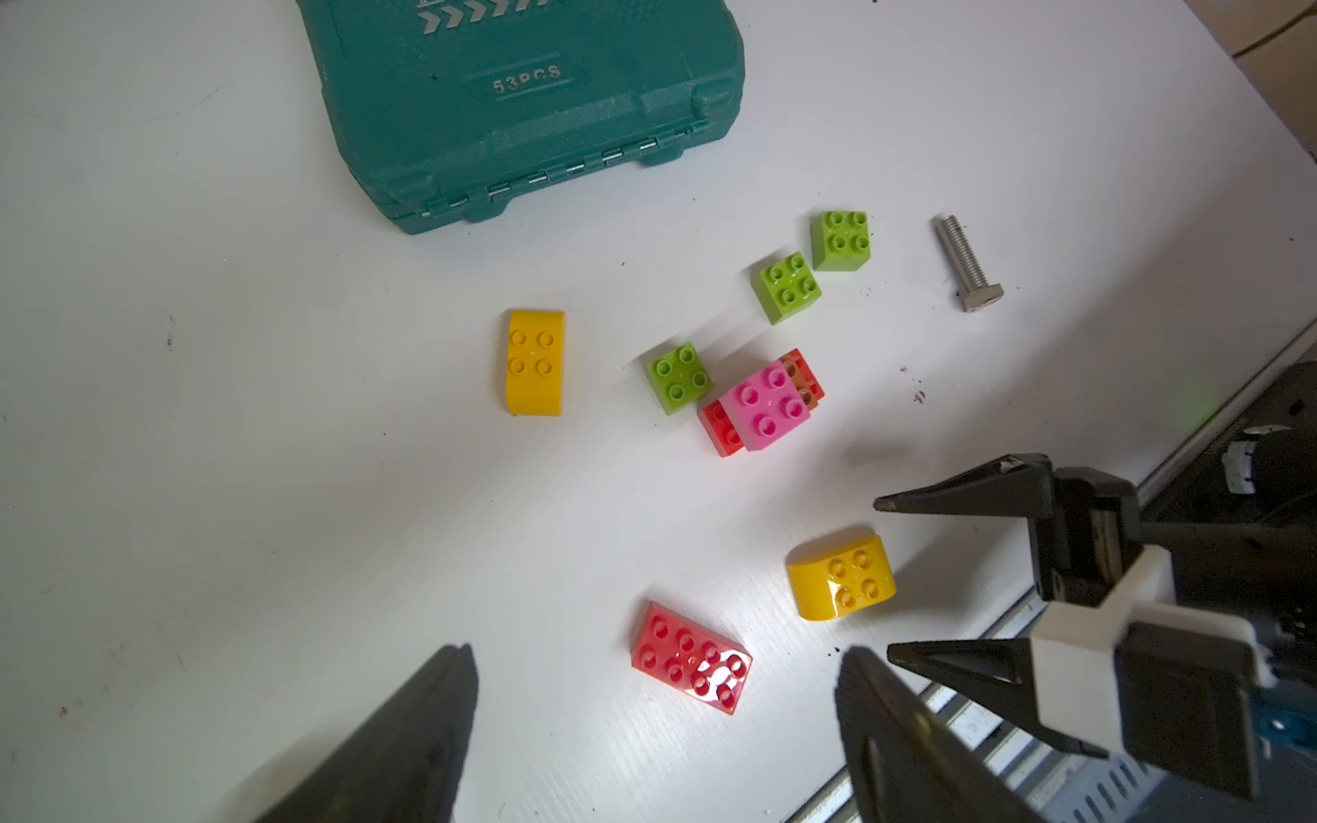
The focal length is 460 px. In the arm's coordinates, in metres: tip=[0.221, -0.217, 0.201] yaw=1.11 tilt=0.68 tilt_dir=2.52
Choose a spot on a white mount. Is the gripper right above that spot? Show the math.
White mount: at (1075, 658)
Where the gripper would land: (620, 566)
Error right in the picture ≈ 0.152 m
Error up in the picture ≈ -0.018 m
Picture right, in the arm's axes = (cos(yaw), sin(yaw)) = (cos(1.11), sin(1.11)) = (0.445, 0.896)
Picture up, in the arm's axes = (-sin(yaw), cos(yaw)) = (-0.896, 0.445)
Move = error right × picture right + error up × picture up = 0.152 × (0.445, 0.896) + (-0.018) × (-0.896, 0.445) = (0.084, 0.128) m
Target = tip + move = (0.221, -0.217) + (0.084, 0.128) = (0.305, -0.089) m
Length of the move = √(0.084² + 0.128²) = 0.153 m
Lined up (within 0.02 m)? 0.153 ≥ 0.02, so no
